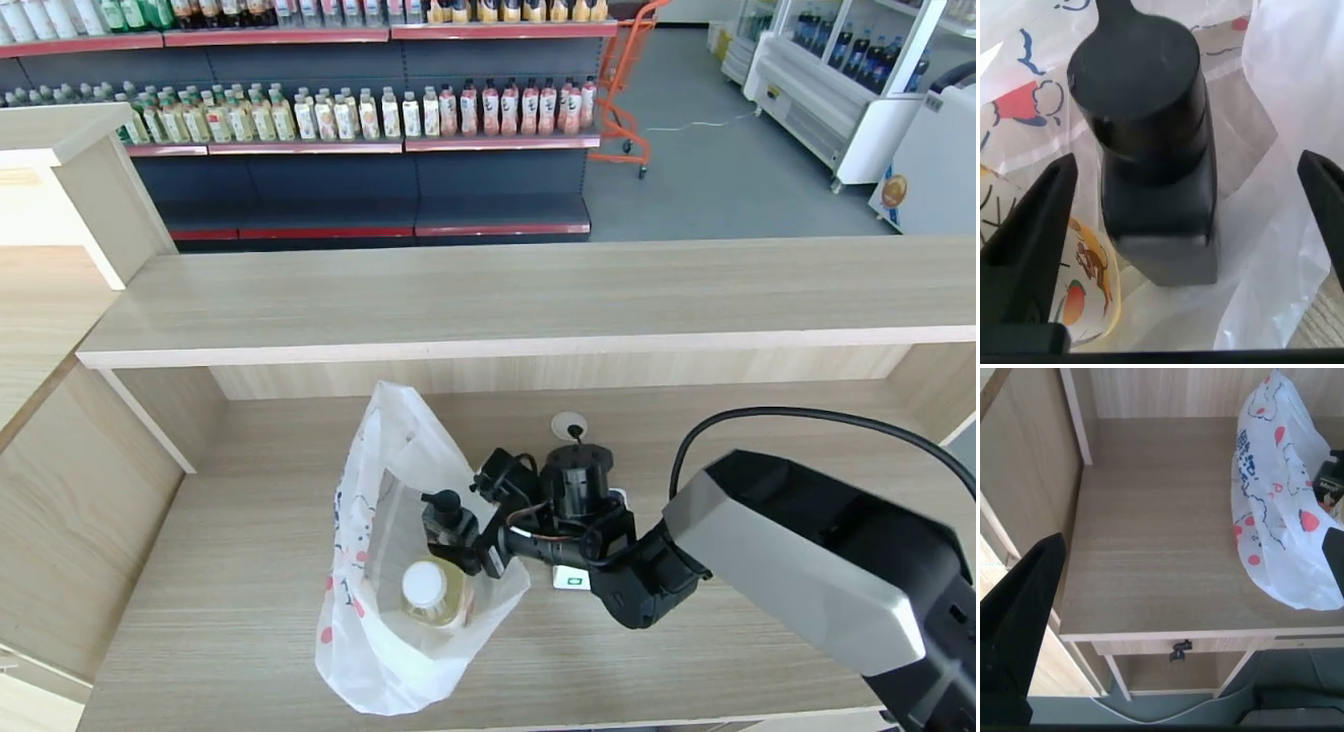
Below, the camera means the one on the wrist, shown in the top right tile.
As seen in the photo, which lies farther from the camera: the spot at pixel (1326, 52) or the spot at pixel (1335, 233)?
spot at pixel (1326, 52)

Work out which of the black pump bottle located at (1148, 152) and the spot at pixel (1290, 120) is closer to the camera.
black pump bottle located at (1148, 152)

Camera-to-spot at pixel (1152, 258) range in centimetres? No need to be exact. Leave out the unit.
11

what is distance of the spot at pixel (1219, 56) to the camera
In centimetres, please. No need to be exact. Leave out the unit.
22

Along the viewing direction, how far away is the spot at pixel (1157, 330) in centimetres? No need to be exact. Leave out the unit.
15

